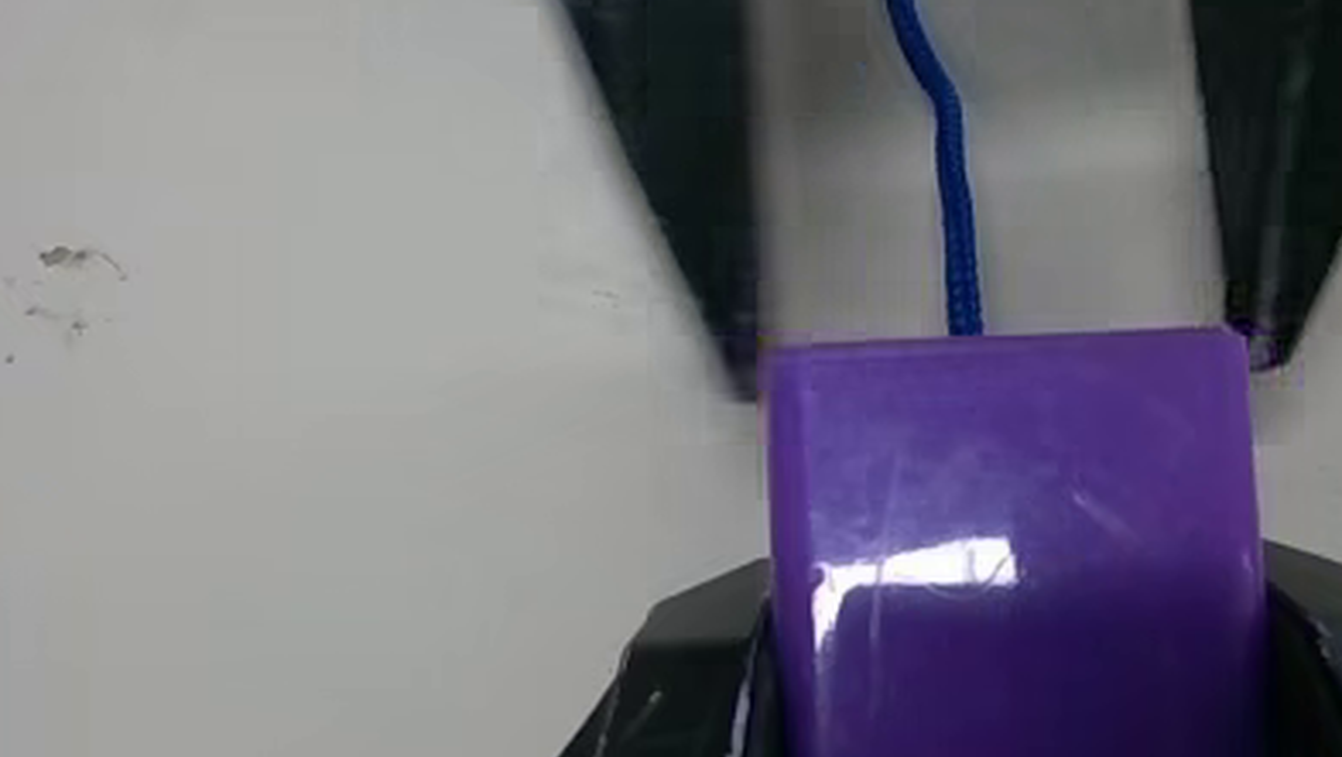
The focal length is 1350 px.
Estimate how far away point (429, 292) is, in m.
0.112
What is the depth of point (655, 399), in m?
0.108
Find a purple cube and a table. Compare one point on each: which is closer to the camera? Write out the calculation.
Purple cube: pixel (1018, 580), depth ≈ 7.9 cm
Table: pixel (285, 128), depth ≈ 11.8 cm
Compare the depths: 7.9 < 11.8
Closer to the camera: purple cube
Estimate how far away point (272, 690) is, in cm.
10.3
